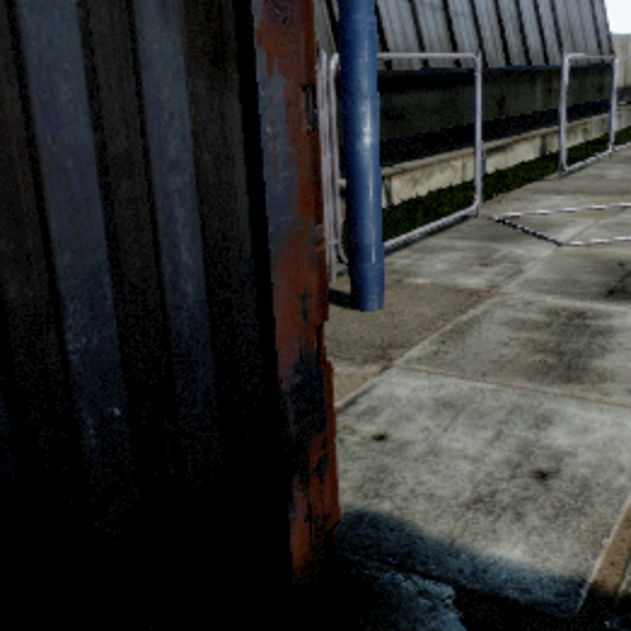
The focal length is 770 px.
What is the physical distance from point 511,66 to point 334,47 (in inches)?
269

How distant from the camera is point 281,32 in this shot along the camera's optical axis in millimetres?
2034

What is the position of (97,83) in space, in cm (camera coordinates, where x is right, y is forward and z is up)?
(-46, 166, 50)

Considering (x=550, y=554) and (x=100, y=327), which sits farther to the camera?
(x=550, y=554)

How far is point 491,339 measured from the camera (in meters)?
5.79

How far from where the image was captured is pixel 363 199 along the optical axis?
6384mm

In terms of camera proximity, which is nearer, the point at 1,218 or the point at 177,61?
the point at 1,218

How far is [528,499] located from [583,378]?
63.0 inches

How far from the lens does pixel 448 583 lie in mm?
3097

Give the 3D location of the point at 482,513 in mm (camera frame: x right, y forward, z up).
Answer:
(777, 3556, -906)

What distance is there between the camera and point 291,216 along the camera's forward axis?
7.13 feet

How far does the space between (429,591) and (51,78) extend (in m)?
2.38

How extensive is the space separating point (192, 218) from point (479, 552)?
2091 millimetres

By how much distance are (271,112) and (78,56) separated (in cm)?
58

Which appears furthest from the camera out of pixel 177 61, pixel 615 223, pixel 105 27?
pixel 615 223

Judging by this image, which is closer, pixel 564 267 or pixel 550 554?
pixel 550 554

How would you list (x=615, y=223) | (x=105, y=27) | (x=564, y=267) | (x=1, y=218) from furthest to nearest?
(x=615, y=223)
(x=564, y=267)
(x=105, y=27)
(x=1, y=218)

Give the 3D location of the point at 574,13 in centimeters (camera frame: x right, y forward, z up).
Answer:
(776, 2232, 906)

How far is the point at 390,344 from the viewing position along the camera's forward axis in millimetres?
5830

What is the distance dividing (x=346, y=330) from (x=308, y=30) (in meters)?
4.20

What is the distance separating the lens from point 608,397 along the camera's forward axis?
467 centimetres

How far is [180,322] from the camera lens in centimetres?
194

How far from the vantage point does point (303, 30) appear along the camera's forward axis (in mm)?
2109
